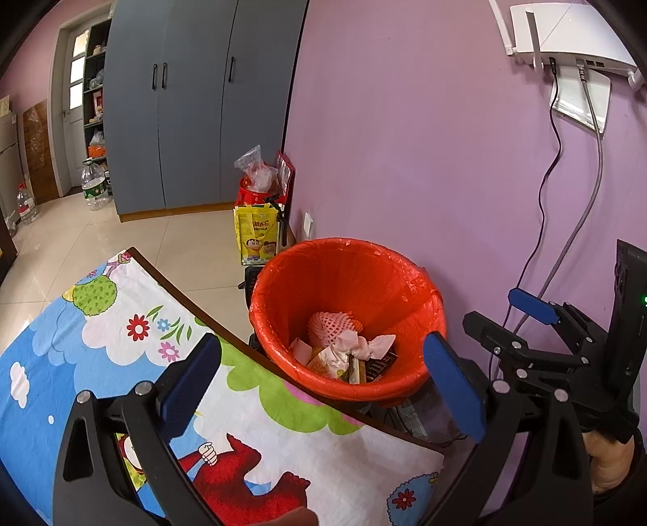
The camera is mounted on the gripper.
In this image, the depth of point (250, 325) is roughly 39.2 inches.
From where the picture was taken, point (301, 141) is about 44.5 inches away.
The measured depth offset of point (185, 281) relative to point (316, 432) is 35.1 inches.
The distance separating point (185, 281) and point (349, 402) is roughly 44.0 inches.
